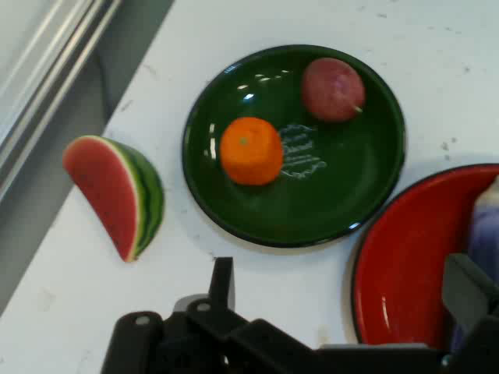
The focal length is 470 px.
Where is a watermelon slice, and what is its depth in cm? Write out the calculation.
Position in the image: (116, 195)
Edge pixels: (89, 136), (153, 237)
Apparent size = √((153 − 89)² + (237 − 136)²) = 120 px
Real size ≈ 12.4 cm
Depth = focal length × real size / apparent size = 470 × 12.4 / 120 = 48.6 cm
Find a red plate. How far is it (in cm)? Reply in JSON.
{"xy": [405, 273], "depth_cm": 42.7}
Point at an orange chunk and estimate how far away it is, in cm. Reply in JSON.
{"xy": [251, 149], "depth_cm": 45.1}
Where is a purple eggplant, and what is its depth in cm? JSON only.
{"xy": [487, 234], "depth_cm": 39.5}
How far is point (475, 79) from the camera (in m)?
0.49
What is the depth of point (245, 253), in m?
0.47
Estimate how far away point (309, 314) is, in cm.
43.4
